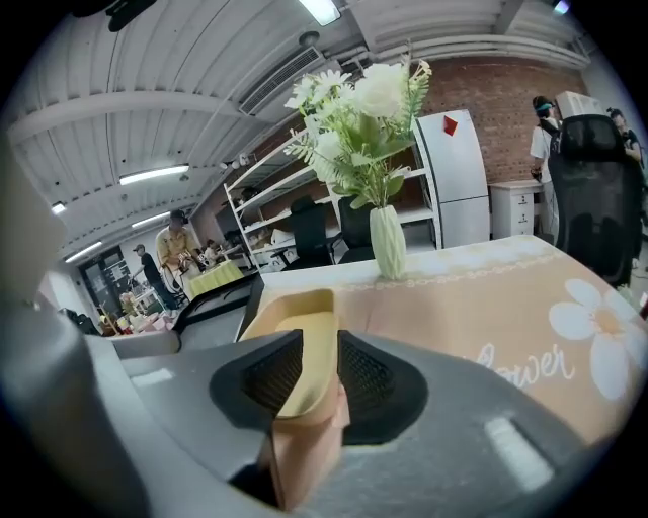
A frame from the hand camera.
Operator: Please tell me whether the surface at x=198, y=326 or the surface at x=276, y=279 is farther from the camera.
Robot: surface at x=276, y=279
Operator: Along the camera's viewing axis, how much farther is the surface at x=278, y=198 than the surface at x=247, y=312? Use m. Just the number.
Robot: 2.52
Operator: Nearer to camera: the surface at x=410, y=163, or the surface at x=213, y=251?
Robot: surface at x=410, y=163
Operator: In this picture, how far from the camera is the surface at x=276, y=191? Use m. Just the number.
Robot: 2.28
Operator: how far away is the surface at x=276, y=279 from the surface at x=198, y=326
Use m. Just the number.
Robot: 0.24
